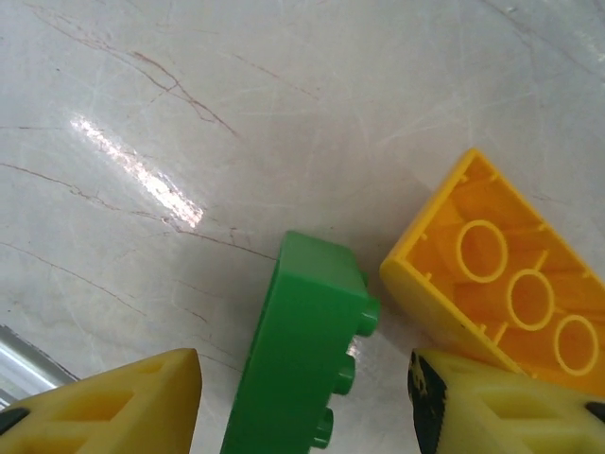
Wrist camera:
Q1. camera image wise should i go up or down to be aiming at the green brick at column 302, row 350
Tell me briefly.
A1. That's a move up.

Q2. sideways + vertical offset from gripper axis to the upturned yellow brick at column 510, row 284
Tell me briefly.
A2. Needs 4.5cm right and 2.6cm up to point at the upturned yellow brick at column 510, row 284.

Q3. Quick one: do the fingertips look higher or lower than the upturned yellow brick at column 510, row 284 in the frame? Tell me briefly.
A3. The fingertips are lower in the frame.

